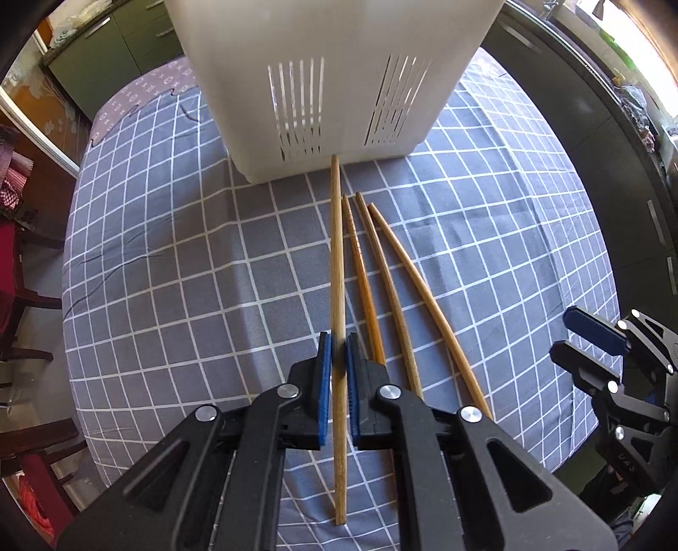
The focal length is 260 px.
closer: the pale wooden chopstick at pixel (337, 263) or the white slotted utensil holder at pixel (339, 85): white slotted utensil holder
the point at (316, 453) depth from viewpoint (m): 0.139
the point at (309, 219) z-depth (m): 0.168
the point at (437, 226) z distance from camera (m): 0.174
depth reading for the point at (434, 351) (m): 0.157
sensor-to-point at (454, 397) distance (m): 0.152
the point at (194, 418) depth estimate (m): 0.063
